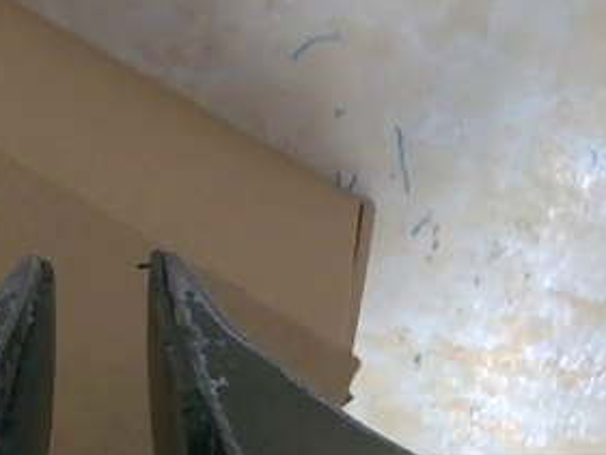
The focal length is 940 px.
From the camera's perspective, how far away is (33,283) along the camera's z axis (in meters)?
0.124

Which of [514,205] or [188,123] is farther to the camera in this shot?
[514,205]

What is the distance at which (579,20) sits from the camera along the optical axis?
35.0cm

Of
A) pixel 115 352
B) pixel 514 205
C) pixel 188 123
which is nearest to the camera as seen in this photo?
pixel 115 352

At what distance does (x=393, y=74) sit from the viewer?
35.9 cm

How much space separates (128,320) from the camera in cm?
18.4

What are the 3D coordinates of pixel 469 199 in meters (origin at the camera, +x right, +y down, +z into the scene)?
(0.060, -0.011, 0.367)

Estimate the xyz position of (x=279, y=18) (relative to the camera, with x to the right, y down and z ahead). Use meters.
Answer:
(-0.010, -0.080, 0.357)

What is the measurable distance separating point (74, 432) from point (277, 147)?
0.716ft

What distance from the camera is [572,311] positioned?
0.374 meters

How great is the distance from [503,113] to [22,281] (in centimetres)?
26.5

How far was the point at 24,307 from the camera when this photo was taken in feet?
0.375

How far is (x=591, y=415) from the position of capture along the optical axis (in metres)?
0.382

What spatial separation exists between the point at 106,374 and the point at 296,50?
0.695ft

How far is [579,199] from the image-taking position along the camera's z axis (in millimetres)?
364

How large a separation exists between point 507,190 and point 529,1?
70 millimetres

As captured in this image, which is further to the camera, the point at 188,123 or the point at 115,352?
the point at 188,123

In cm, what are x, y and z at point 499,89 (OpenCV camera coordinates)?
(7.0, -5.1, 35.7)

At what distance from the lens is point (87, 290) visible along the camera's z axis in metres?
0.184

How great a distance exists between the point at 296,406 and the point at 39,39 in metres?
0.263

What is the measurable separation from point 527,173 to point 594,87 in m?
0.038

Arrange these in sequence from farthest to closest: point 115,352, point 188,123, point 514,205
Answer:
point 514,205 > point 188,123 > point 115,352
